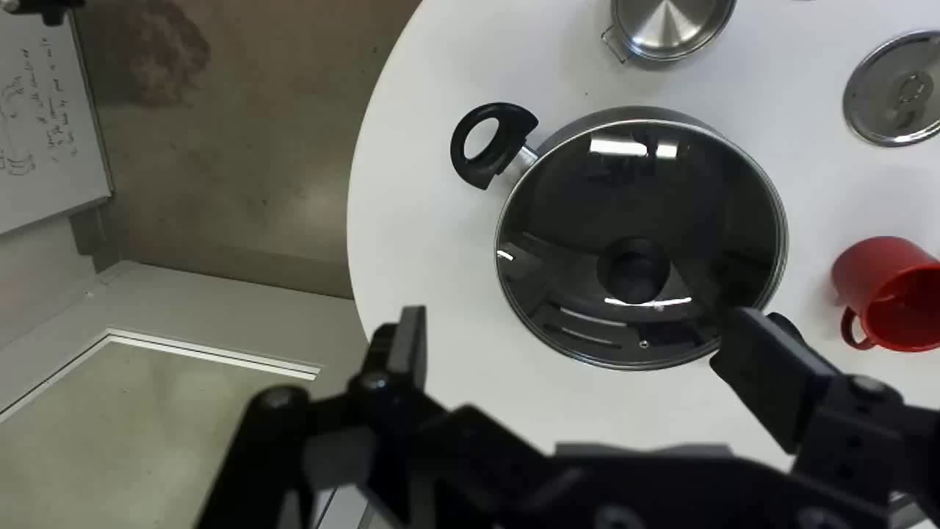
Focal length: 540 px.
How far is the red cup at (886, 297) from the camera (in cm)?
53.0
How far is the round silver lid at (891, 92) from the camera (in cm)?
48.4
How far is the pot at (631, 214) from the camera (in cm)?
53.8
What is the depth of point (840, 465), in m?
0.086
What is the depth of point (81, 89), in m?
1.630
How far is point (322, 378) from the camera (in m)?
1.387
